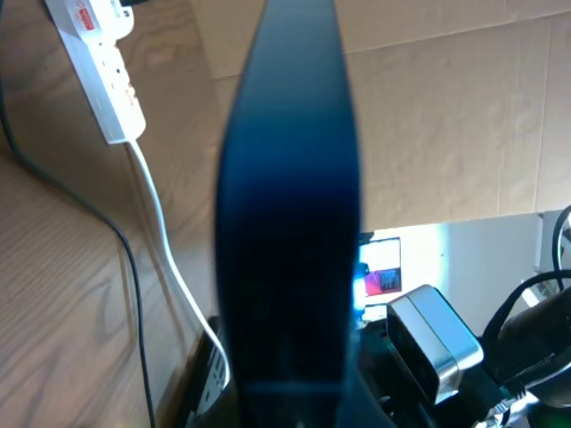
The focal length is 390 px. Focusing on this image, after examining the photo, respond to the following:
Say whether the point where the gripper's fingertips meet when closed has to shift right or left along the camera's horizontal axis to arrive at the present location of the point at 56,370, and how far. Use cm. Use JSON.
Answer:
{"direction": "left", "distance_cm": 18.8}

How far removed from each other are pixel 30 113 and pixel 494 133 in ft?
2.592

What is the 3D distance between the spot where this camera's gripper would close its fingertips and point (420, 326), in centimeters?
9.2

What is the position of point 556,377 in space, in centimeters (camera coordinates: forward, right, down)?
(21.7, 15.9, 9.6)

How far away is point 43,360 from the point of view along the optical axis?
12.12 inches

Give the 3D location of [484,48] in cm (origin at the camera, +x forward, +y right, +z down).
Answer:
(70.5, 37.5, -31.2)

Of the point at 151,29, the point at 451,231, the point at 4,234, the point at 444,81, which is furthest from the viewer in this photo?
the point at 451,231

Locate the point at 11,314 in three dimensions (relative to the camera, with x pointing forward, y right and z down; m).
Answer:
(0.287, -0.198, 0.073)

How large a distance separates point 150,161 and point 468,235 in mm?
3201

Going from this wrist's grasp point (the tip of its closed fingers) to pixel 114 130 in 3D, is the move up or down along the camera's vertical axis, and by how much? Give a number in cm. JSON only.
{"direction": "up", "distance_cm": 12.3}

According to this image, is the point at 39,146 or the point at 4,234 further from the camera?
the point at 39,146

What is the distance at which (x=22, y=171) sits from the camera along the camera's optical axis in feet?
1.032

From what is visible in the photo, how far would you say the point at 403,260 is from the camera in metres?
2.989

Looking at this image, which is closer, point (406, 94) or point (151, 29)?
point (151, 29)

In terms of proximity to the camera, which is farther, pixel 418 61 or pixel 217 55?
pixel 217 55

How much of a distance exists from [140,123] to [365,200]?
57.5 centimetres

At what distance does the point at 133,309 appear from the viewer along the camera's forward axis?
43.4 centimetres

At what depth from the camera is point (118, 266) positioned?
0.419 metres

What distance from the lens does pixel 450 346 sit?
159mm

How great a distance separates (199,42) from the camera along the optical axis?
0.775 metres

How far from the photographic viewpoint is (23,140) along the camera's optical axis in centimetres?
32.0

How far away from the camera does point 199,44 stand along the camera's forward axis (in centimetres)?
77.2

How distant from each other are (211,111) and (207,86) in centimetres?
5.4

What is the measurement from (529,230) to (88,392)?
11.758 ft

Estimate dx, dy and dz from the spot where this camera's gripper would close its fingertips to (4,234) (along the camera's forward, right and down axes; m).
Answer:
(0.196, -0.210, -0.019)

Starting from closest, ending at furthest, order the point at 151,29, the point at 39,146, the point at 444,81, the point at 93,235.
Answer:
the point at 39,146 < the point at 93,235 < the point at 151,29 < the point at 444,81

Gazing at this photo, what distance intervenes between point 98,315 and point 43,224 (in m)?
0.103
